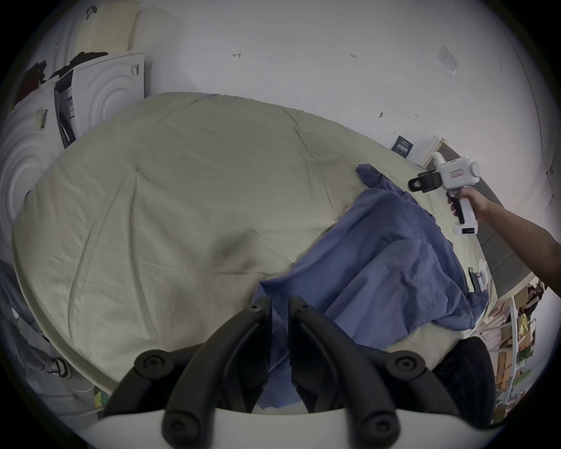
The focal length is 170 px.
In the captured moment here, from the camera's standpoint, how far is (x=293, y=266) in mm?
196

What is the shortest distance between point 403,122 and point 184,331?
147.3 centimetres

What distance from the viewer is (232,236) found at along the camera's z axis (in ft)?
0.66

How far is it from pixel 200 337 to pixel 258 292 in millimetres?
76

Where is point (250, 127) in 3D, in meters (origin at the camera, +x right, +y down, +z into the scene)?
(-0.087, -0.283, 0.428)

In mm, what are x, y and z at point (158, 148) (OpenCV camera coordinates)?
(-263, -165, 273)

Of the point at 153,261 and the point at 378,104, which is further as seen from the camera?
the point at 378,104

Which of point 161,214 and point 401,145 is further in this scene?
point 401,145

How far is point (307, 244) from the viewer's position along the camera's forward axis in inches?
8.88

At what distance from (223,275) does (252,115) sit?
0.57m

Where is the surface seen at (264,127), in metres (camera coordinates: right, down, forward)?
(-0.049, -0.296, 0.452)

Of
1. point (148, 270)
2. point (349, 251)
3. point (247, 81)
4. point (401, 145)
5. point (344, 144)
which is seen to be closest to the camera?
point (148, 270)

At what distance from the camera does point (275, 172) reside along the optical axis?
30.7 centimetres

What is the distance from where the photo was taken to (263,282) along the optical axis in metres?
0.17

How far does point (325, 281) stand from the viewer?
0.637 feet

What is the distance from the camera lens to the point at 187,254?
0.560 ft

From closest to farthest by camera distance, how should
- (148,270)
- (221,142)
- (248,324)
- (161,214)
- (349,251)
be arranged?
1. (248,324)
2. (148,270)
3. (161,214)
4. (349,251)
5. (221,142)

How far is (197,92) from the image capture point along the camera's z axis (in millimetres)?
749

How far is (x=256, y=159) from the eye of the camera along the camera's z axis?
12.57 inches

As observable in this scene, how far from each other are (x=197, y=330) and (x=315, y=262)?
158mm

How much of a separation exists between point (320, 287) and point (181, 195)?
229 millimetres

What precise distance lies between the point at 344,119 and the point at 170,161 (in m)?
1.05
